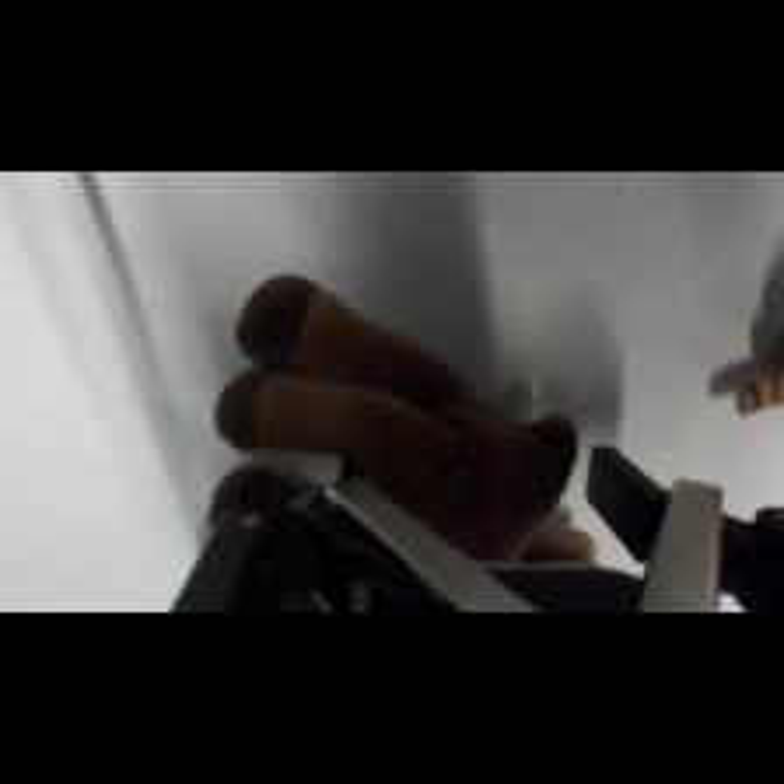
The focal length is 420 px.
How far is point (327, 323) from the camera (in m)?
0.132
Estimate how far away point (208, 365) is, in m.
0.160
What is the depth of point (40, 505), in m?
0.175
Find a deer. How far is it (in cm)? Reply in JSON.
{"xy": [393, 421], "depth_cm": 12.0}
